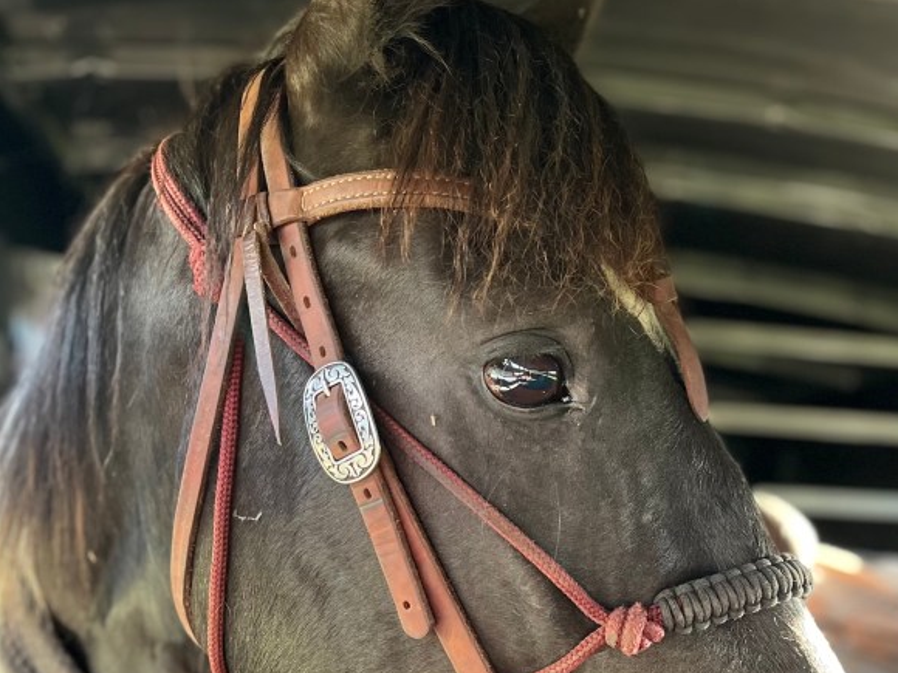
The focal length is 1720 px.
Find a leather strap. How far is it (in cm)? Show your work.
Pixel: (330, 351)
Endpoints: (270, 115), (414, 635)
Size in pixels = √((414 − 270)² + (635 − 115)²) = 540 px
Actual size ≈ 27.4 cm
Depth = focal length × actual size / size in pixels = 1720 × 27.4 / 540 = 87.3 cm
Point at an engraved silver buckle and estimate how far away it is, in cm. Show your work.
Pixel: (358, 420)
Endpoints: (329, 364), (355, 481)
Size in pixels = √((355 − 329)² + (481 − 364)²) = 120 px
Actual size ≈ 6.1 cm
Depth = focal length × actual size / size in pixels = 1720 × 6.1 / 120 = 87.4 cm
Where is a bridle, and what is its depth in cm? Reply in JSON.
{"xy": [425, 608], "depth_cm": 85.9}
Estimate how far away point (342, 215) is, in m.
0.887
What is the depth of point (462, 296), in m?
0.863
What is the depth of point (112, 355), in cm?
100.9
